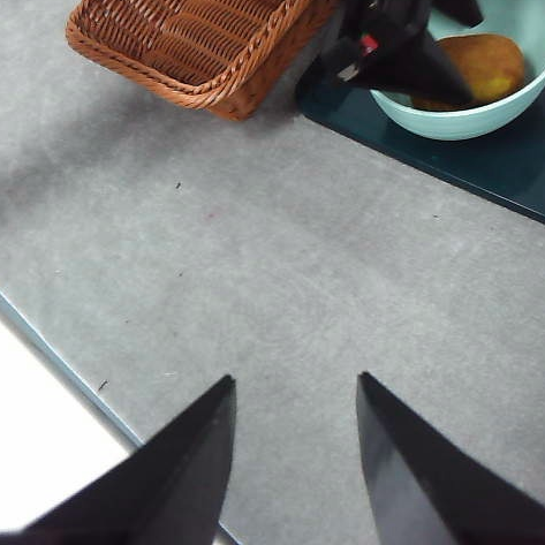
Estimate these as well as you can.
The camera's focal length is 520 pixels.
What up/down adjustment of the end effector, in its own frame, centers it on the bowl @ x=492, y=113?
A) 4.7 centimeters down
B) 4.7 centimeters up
B)
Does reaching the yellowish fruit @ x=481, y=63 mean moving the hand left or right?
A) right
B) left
A)
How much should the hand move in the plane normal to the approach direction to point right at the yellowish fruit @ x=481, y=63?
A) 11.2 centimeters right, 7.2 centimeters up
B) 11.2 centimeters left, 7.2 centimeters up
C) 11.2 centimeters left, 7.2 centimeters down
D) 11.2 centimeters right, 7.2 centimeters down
A)
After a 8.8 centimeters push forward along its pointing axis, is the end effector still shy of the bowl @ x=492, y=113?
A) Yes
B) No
A)
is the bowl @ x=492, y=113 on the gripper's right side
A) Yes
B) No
A)
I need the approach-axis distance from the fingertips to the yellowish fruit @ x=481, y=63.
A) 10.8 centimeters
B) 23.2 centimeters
B)
